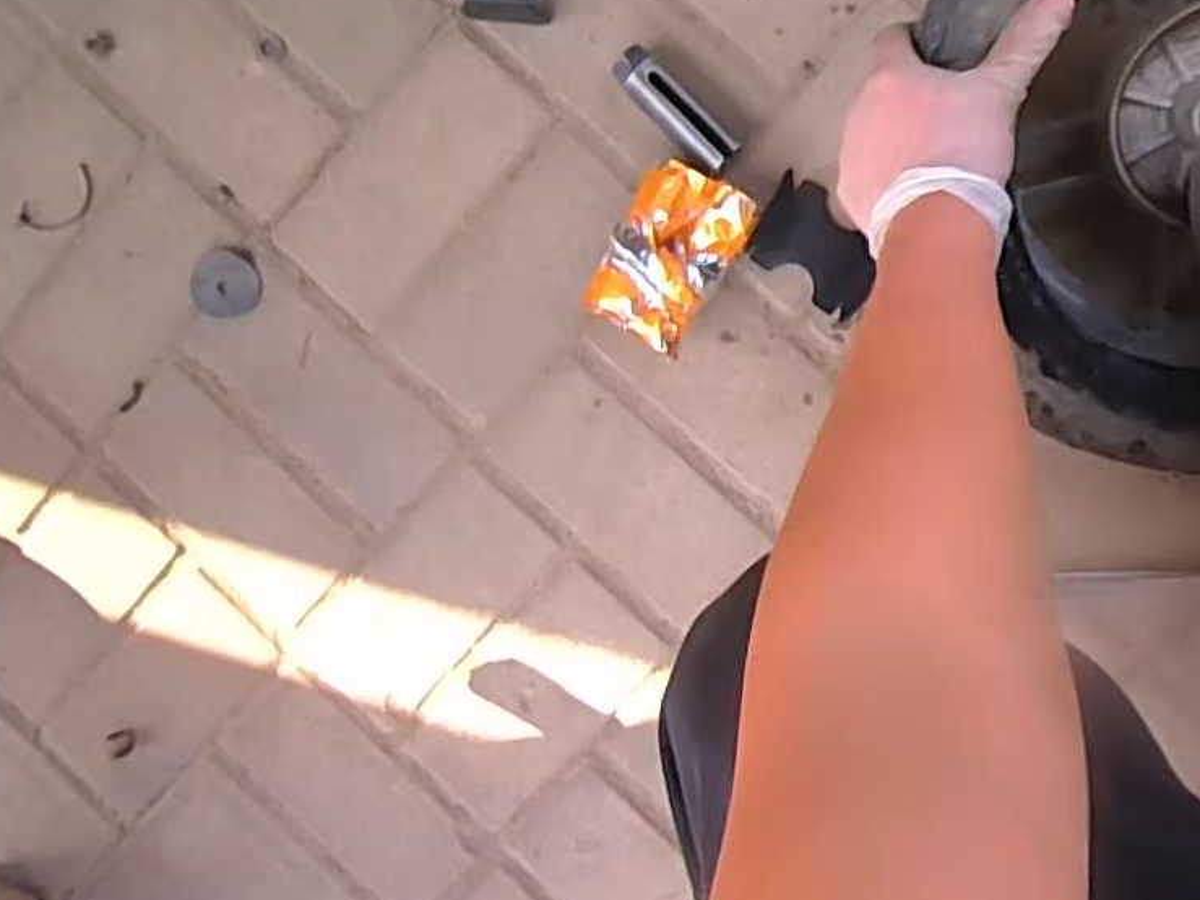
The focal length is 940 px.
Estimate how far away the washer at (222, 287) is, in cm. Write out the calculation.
Edges: (189, 283), (264, 283)
Physical span ≈ 5.1 cm
Apparent span = 264 - 189 = 75 px
Depth = focal length × physical span / apparent span = 940 × 5.1 / 75 = 63.9 cm
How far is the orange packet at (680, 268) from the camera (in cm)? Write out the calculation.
Edges: (714, 177), (628, 332)
Physical span ≈ 10.9 cm
Apparent span = √((714 - 628)² + (332 - 177)²) = 177 px
Depth = focal length × physical span / apparent span = 940 × 10.9 / 177 = 57.9 cm
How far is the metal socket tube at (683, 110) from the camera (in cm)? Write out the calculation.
Edges: (619, 58), (727, 169)
Physical span ≈ 9.5 cm
Apparent span = √((727 - 619)² + (169 - 58)²) = 155 px
Depth = focal length × physical span / apparent span = 940 × 9.5 / 155 = 57.6 cm
